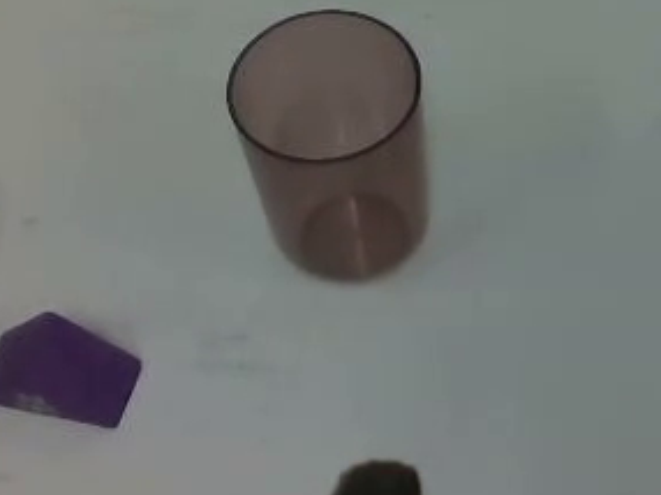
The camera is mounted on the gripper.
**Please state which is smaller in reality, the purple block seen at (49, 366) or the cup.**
the purple block

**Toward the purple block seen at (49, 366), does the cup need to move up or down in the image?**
down

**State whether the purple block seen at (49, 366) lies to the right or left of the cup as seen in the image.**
left

